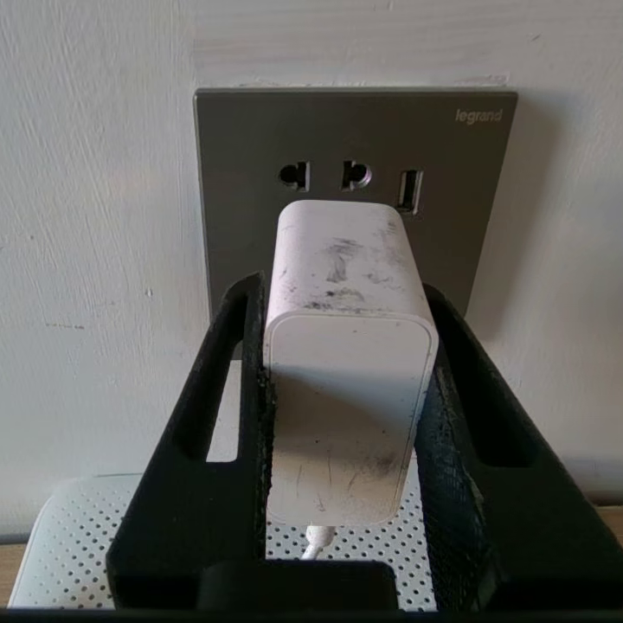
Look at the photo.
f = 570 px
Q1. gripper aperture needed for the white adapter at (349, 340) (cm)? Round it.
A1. My estimate is 3 centimeters.

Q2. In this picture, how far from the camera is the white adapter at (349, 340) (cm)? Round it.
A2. Roughly 9 centimeters.

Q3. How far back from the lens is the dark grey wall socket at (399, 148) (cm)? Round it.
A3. Approximately 16 centimeters.

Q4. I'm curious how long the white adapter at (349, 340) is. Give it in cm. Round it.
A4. Roughly 7 centimeters at its longest.

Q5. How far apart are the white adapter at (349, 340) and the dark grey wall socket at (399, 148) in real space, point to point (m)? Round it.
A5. Estimated: 0.08 meters.

